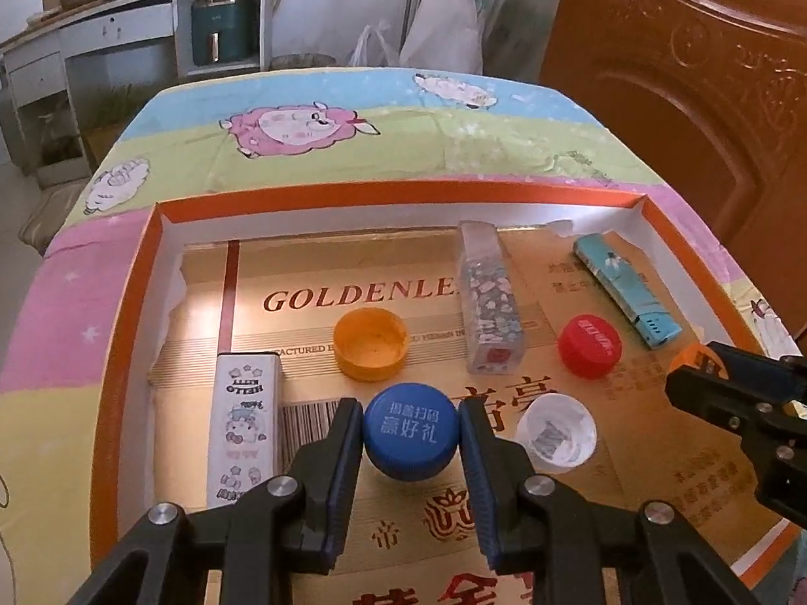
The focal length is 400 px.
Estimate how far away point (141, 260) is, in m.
0.144
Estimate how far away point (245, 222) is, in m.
0.188
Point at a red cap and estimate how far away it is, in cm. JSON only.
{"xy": [588, 343], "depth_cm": 16.4}
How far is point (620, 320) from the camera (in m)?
0.196
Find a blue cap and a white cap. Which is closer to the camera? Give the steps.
Blue cap: pixel (410, 425), depth ≈ 11.3 cm
White cap: pixel (555, 431), depth ≈ 13.7 cm
Comparison: 11.3 < 13.7
Closer to the camera: blue cap
